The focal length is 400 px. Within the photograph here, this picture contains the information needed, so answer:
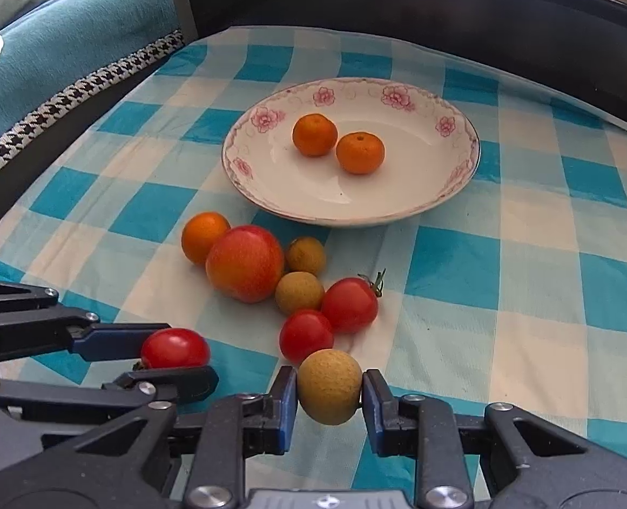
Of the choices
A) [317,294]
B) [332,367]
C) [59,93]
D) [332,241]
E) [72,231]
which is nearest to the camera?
[332,367]

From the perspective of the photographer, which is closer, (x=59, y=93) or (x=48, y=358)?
(x=48, y=358)

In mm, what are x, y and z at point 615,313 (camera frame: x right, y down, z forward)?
(184, 33, 192)

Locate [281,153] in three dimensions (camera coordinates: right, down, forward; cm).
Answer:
(-2.5, -8.1, 31.3)

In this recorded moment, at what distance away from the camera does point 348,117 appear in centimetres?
33.4

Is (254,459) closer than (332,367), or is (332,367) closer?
(332,367)

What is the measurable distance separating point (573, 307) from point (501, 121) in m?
0.199

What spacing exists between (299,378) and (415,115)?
0.258 metres

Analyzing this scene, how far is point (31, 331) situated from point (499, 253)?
0.261m

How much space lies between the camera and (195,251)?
24.0cm

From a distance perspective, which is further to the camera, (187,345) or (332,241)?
(332,241)

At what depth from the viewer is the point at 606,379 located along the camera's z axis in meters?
0.169

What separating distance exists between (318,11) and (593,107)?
29.5 cm

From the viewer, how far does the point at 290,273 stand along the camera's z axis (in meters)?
0.222

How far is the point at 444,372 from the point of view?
192mm

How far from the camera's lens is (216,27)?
43.4 cm

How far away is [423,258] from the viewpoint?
243mm

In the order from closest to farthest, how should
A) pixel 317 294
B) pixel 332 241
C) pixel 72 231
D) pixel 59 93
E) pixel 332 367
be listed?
pixel 332 367, pixel 317 294, pixel 332 241, pixel 72 231, pixel 59 93

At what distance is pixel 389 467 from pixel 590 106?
362mm

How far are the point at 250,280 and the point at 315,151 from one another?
0.130 m

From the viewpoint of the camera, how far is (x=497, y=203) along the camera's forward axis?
265 mm

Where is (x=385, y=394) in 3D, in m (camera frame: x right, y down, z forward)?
(0.021, 0.040, 0.110)

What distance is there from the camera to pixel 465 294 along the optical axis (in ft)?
0.725
